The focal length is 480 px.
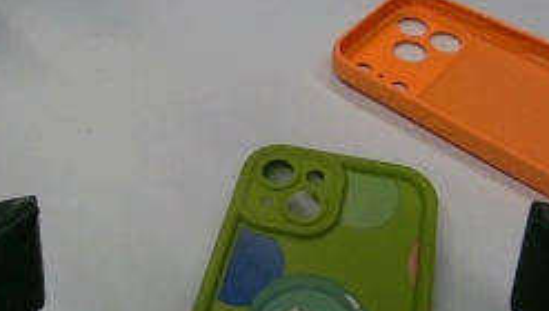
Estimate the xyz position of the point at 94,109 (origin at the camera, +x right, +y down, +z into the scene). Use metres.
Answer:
(-0.089, -0.023, 0.232)

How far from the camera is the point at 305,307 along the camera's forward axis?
0.16m

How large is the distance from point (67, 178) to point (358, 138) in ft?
0.42

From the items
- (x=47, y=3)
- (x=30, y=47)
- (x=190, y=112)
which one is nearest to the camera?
(x=190, y=112)

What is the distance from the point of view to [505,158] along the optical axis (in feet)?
0.67

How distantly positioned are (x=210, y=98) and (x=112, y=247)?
0.09 meters

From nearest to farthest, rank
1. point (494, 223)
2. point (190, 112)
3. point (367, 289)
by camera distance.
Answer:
point (367, 289), point (494, 223), point (190, 112)

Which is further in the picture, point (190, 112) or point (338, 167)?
point (190, 112)

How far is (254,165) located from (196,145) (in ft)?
0.12

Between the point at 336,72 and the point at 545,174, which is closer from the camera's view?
the point at 545,174

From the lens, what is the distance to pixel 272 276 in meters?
0.16

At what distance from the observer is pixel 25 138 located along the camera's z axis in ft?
0.73

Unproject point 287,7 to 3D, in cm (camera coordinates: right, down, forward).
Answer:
(0.7, -8.4, 27.9)

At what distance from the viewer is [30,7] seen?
289mm

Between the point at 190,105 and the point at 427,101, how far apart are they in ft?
0.36

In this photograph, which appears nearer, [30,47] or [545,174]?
[545,174]

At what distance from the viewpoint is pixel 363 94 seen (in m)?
0.23

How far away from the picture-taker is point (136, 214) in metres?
0.19

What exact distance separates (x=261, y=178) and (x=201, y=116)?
5.6cm

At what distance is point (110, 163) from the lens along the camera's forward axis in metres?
0.21

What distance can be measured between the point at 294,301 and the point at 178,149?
9.0 centimetres

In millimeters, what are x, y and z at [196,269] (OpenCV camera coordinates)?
(-29, 43, 177)

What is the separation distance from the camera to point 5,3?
294 mm
